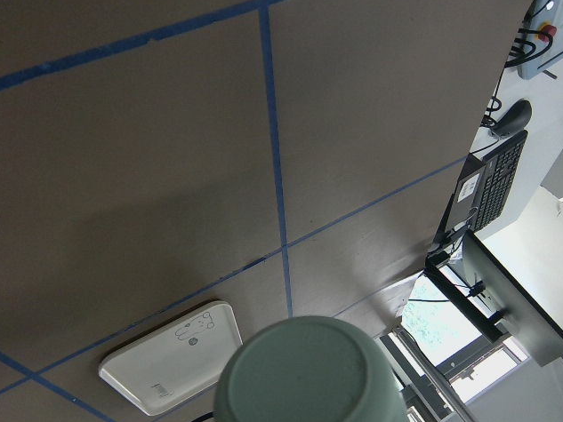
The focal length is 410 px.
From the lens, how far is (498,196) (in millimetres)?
1287

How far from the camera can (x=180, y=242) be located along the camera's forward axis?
1.742ft

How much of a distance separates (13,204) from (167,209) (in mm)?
152

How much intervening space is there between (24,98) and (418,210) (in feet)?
2.293

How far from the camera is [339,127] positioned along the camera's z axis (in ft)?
1.744

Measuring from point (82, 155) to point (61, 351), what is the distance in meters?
0.328

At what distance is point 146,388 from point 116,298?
11.96 inches

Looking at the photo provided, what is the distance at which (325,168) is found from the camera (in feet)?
1.894

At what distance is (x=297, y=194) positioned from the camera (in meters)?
0.586

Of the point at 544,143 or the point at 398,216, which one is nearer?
the point at 398,216

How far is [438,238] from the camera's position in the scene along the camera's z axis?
1.168m

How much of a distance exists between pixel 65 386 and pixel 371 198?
0.566 m

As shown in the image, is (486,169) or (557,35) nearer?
(557,35)

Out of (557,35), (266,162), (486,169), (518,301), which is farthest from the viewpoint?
(486,169)

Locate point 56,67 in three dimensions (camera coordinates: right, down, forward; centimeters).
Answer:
(-17.3, -11.0, 31.6)

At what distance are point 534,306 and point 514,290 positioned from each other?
0.052 meters

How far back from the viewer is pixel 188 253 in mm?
553

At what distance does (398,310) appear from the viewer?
49.41 inches

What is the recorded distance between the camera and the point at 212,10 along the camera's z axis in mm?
347

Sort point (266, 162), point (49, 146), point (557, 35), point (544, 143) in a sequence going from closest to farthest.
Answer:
point (49, 146) → point (266, 162) → point (557, 35) → point (544, 143)

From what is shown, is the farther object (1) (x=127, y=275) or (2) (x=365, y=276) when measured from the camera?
(2) (x=365, y=276)

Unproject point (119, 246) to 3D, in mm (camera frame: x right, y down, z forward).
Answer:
(-188, 41, 480)

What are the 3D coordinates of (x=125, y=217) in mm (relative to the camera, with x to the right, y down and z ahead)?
(-171, 7, 454)
